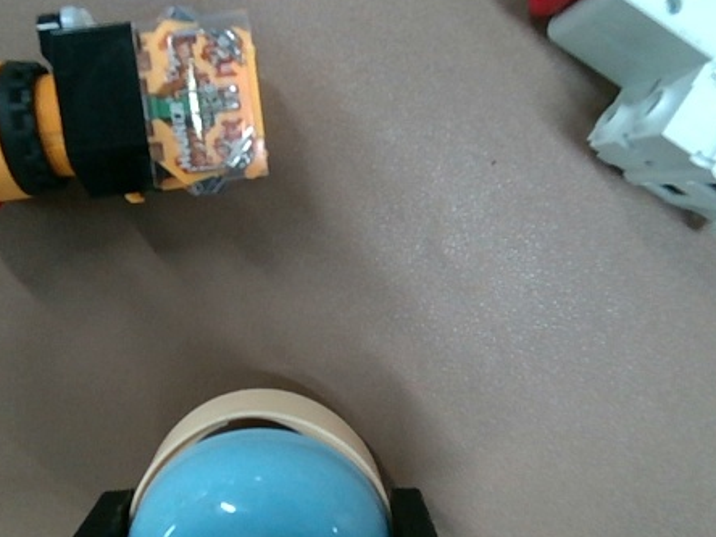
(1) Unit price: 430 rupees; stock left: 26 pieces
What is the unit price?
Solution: 430 rupees
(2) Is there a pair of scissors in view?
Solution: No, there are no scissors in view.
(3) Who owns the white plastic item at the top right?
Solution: Can't tell from the photo.
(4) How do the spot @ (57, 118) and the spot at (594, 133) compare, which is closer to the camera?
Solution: the spot @ (57, 118)
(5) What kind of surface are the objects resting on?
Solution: They are on a plain, brownish-grey surface.
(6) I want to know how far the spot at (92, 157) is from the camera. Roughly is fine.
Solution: roughly 12 centimeters
